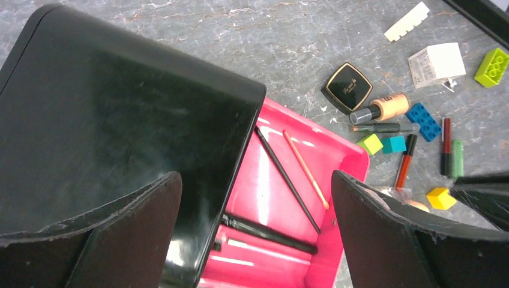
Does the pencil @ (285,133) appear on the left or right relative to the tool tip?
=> Right.
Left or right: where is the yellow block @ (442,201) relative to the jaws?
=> Right.
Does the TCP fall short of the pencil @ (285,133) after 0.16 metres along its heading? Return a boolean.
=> False
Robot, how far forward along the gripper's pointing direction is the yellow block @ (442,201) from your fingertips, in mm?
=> 109 millimetres.
